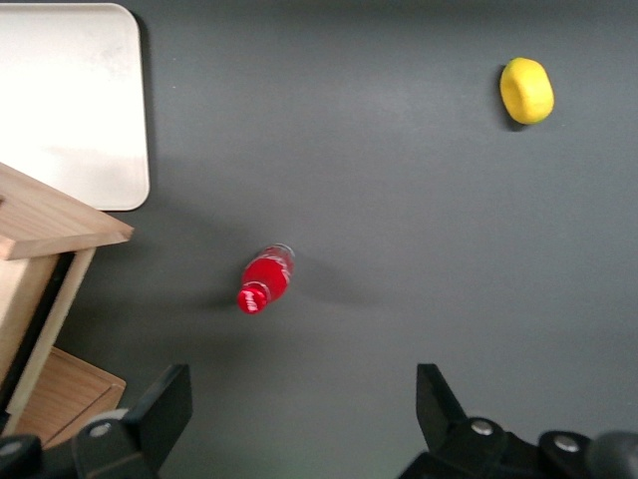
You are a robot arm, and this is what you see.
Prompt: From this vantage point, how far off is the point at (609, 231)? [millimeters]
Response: 546

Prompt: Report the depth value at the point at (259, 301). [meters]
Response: 0.373

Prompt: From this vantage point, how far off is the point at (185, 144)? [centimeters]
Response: 53.3

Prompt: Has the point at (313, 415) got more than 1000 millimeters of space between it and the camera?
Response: no

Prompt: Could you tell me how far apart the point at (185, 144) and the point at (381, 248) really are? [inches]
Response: 12.3

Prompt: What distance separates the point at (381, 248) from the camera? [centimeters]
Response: 55.1

